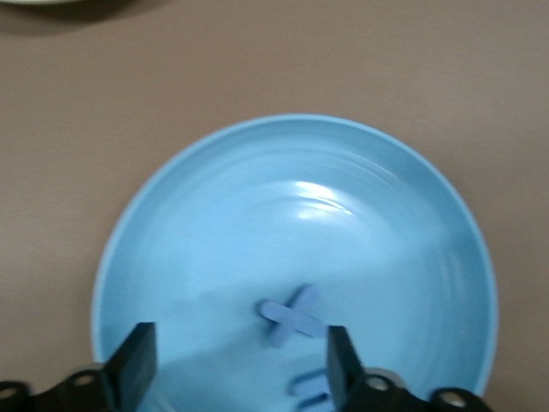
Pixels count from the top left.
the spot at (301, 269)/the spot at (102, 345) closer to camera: The spot at (102, 345).
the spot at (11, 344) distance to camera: 19.1 cm.
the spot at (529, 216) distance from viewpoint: 22.8 cm.
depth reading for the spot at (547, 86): 23.2 cm.
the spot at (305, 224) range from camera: 20.7 cm.
